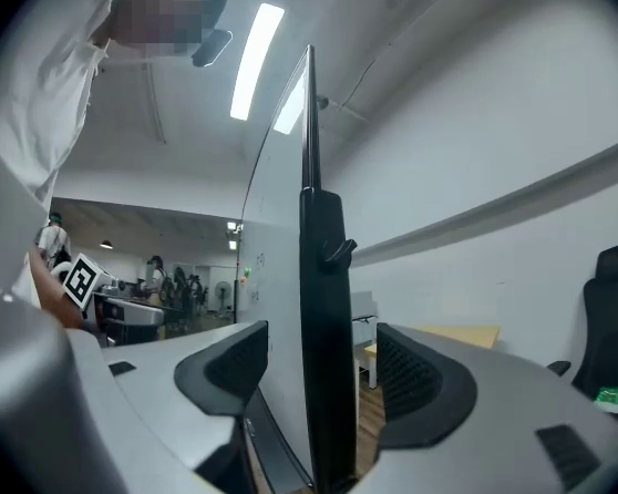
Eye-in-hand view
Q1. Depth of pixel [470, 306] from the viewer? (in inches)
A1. 34.3

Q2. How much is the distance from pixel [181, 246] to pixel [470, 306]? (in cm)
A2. 616.9

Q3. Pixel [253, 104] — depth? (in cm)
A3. 175.7

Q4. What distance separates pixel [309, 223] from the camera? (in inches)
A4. 5.5

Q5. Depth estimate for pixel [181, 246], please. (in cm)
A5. 442.3

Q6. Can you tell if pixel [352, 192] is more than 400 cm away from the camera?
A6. no

